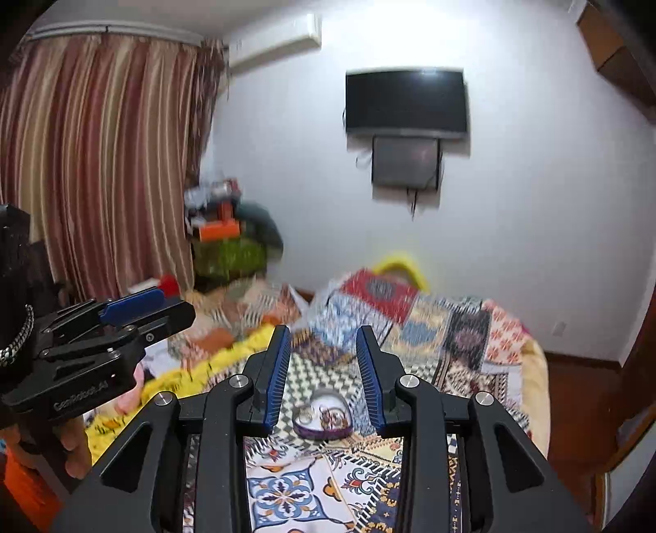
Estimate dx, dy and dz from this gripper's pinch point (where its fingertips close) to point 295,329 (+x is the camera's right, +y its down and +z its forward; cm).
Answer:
(-7.2, 13.7, 60.4)

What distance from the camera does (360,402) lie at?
42.1 cm

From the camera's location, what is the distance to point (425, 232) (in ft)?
4.587

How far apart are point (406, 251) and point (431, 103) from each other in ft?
2.983

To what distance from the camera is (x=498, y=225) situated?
1.161 meters

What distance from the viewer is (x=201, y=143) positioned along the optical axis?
1.879 metres

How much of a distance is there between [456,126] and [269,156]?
1.315m

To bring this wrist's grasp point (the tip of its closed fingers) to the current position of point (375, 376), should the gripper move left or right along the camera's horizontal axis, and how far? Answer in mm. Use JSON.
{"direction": "right", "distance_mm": 19}

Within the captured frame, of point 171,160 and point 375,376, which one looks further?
point 171,160

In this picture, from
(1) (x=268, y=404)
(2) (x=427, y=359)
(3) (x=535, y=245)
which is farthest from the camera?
(3) (x=535, y=245)

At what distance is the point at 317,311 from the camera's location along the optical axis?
759 millimetres

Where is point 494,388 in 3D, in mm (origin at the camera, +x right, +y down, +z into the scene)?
(458, 308, 496)

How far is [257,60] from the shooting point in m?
1.459

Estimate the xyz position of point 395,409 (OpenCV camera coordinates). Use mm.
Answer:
(24, 45, 70)

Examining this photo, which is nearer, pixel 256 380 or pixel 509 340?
pixel 256 380

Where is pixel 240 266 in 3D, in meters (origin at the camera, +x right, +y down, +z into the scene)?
(-0.559, -0.030, 1.730)

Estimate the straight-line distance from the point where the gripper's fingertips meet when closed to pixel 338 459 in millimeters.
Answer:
283

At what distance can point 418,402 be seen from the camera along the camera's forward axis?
0.068 m

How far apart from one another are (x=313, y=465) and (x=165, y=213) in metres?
1.910

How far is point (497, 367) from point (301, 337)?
565 millimetres

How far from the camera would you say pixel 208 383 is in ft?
1.651

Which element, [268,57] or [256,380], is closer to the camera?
[256,380]

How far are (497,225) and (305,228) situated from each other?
4.192ft

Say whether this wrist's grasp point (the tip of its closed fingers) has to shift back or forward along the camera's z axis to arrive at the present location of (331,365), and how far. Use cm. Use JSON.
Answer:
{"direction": "forward", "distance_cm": 40.9}

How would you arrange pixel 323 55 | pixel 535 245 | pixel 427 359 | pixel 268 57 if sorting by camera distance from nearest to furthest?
pixel 427 359 → pixel 535 245 → pixel 323 55 → pixel 268 57

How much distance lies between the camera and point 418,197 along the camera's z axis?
1.355 m

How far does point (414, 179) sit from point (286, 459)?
4.500 feet
